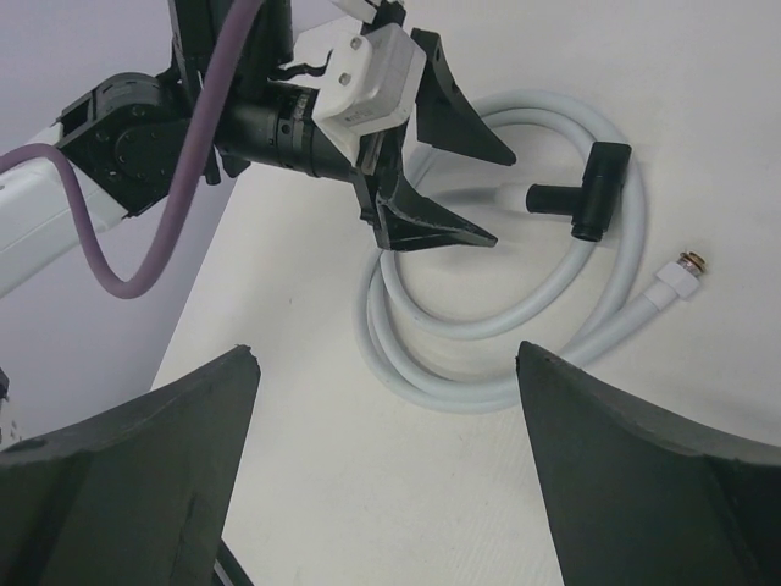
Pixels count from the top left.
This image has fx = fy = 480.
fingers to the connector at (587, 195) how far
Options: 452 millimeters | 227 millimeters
227 millimeters
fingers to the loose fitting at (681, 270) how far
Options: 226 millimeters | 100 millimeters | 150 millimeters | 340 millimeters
226 millimeters
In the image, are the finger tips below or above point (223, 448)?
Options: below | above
above
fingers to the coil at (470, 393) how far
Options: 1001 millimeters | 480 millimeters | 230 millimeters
230 millimeters
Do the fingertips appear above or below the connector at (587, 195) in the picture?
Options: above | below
below
